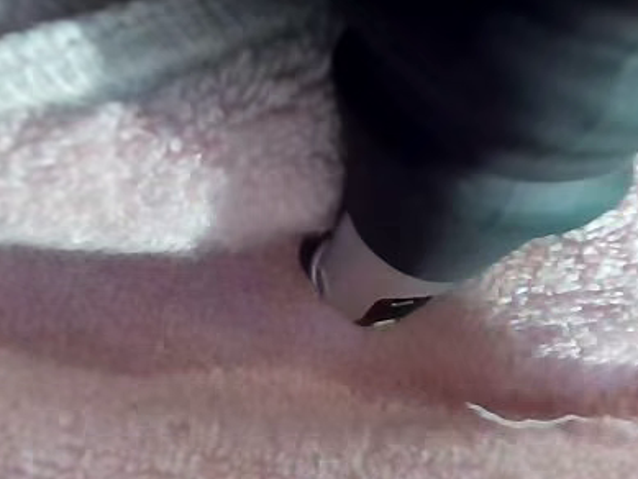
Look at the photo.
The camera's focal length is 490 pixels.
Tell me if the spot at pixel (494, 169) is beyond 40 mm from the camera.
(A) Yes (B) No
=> A
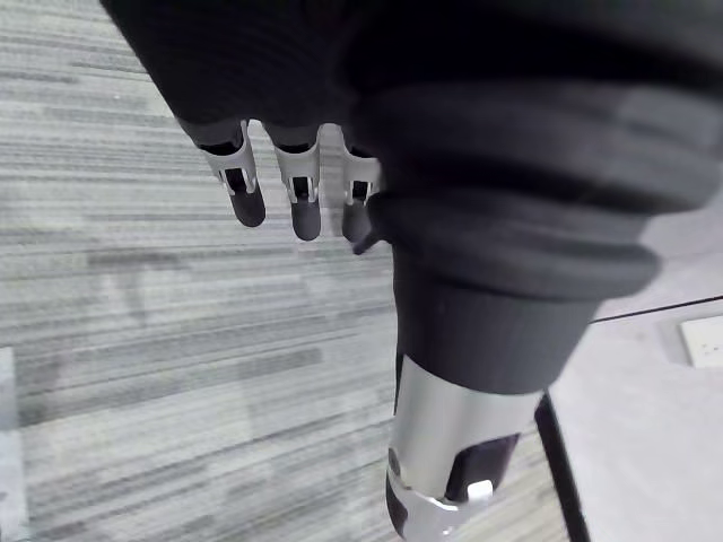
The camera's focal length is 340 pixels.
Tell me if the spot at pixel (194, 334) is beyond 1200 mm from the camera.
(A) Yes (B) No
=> B
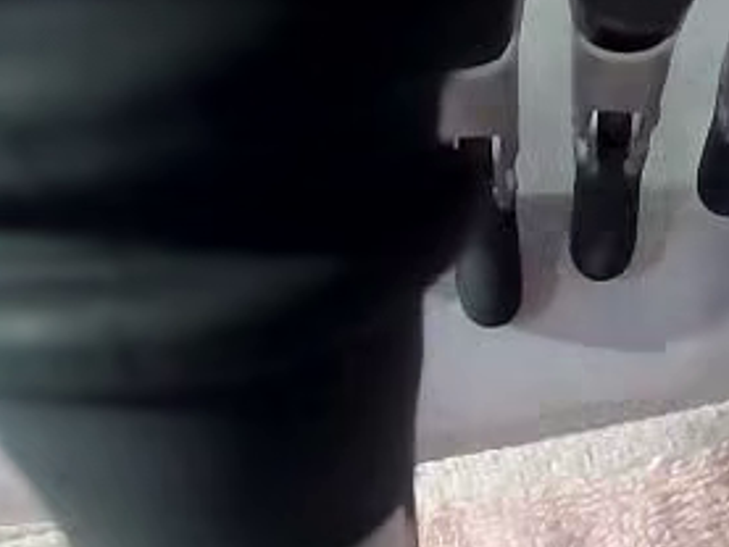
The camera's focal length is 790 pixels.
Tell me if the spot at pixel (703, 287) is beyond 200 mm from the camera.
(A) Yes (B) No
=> B
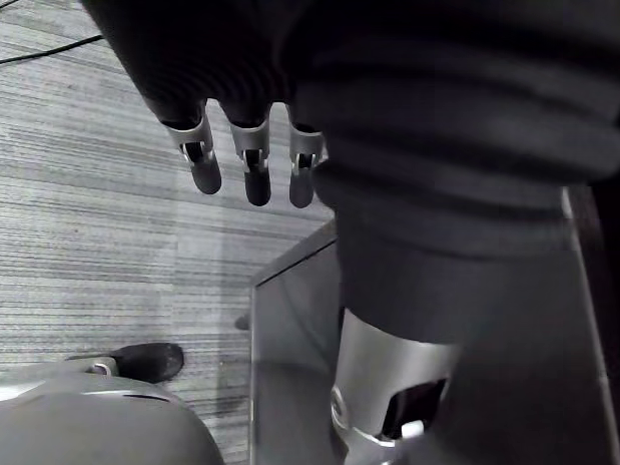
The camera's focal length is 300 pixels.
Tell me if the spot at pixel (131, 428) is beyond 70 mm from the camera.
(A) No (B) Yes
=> B
